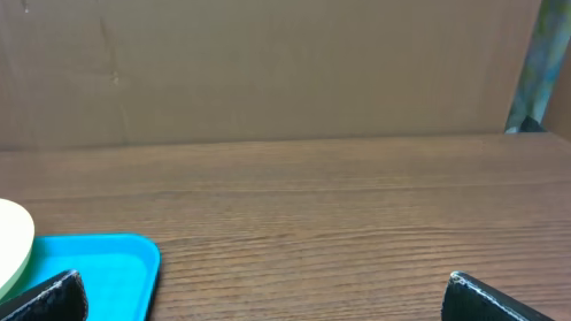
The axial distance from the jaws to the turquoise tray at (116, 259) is 22 cm.
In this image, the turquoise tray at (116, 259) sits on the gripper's left.
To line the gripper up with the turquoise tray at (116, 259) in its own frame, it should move 14 cm to the left and 17 cm down.
